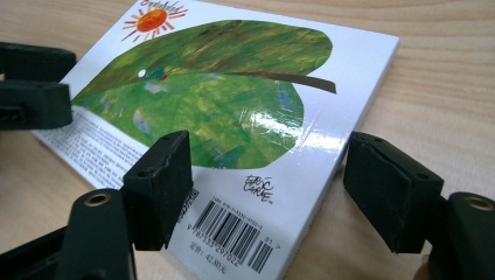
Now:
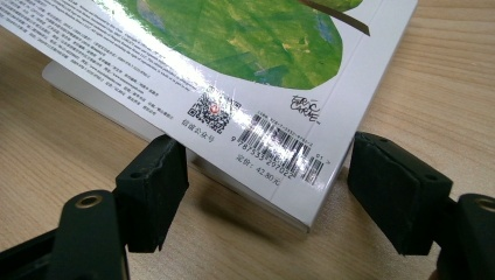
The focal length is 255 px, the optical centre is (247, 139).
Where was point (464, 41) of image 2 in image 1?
[455, 62]
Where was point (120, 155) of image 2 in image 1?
hidden
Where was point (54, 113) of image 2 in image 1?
[44, 163]
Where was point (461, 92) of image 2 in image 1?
[451, 125]
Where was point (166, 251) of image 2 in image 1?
out of view
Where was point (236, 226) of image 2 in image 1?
out of view
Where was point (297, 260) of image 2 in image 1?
out of view
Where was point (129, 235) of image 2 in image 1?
on the gripper
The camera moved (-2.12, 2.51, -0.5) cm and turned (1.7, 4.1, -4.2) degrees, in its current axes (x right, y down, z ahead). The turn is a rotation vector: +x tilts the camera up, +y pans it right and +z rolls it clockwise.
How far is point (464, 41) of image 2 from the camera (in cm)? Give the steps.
In image 1: (455, 62)
Lens distortion: small
With the camera's turn undone = (455, 62) rotated by (-1.7, -4.1, 4.2) degrees = (429, 88)
Parallax in y = 88 - 41 = 47 px
Pixels from centre = 88 - 139 = -51 px
Depth = (focal length × move down - pixels from centre × move ahead) / parallax = (255 × 2.51 - (-51) × (-0.5)) / 47 = (640.05 - 25.5) / 47 = 614.55 / 47 = 13.1 cm
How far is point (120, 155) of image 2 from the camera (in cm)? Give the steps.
In image 1: hidden, so can't triangulate
Estimated depth ≈ 12.8 cm
